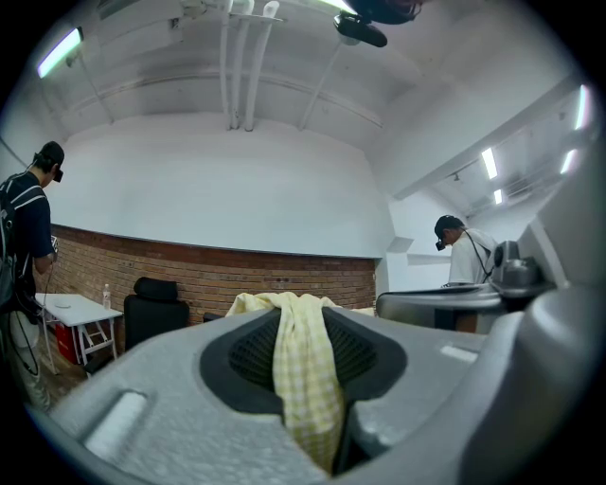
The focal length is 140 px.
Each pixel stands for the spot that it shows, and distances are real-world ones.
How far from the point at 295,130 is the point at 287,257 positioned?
5.299 feet

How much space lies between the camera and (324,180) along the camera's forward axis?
4.922 ft

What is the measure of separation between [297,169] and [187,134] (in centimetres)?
132.5

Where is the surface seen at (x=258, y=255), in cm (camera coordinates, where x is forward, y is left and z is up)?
(121.5, 39.8, -12.2)

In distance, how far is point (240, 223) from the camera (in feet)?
3.631

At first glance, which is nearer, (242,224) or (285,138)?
(242,224)

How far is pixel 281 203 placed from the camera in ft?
4.160

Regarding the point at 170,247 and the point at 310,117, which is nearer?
the point at 170,247

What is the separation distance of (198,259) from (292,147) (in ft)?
4.970

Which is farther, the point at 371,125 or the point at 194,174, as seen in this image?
the point at 371,125

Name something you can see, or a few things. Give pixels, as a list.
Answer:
- cloth (306, 374)

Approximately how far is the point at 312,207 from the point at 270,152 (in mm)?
762

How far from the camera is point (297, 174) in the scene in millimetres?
1403

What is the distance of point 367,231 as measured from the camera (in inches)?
60.52

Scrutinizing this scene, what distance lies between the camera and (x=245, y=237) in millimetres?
1099

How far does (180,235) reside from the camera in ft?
3.028

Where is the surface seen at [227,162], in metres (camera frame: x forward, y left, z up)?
(1.181, 0.729, 0.762)

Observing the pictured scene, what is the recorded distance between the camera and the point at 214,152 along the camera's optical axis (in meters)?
1.155
